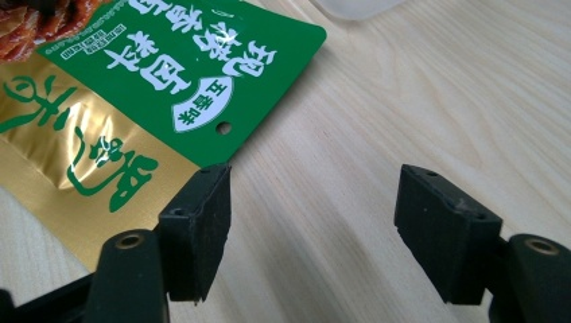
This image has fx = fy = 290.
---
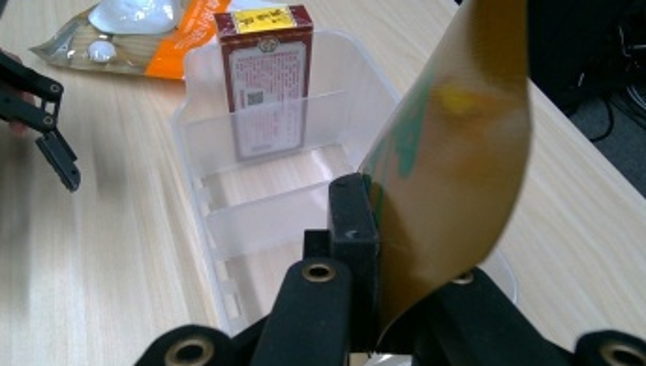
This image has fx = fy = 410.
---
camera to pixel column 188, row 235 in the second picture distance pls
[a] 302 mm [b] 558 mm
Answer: [a]
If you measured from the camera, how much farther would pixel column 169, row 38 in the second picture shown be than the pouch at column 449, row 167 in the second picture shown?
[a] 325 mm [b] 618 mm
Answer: [a]
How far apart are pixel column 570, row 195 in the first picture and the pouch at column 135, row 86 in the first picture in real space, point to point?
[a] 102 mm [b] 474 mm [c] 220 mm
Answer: [c]
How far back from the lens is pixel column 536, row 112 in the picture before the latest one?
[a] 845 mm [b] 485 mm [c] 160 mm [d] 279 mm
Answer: [c]
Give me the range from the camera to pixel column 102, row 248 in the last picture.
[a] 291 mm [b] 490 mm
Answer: [a]
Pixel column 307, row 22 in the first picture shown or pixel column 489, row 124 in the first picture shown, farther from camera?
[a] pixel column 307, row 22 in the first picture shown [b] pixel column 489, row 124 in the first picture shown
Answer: [a]
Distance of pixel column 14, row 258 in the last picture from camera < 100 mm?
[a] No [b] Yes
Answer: [a]
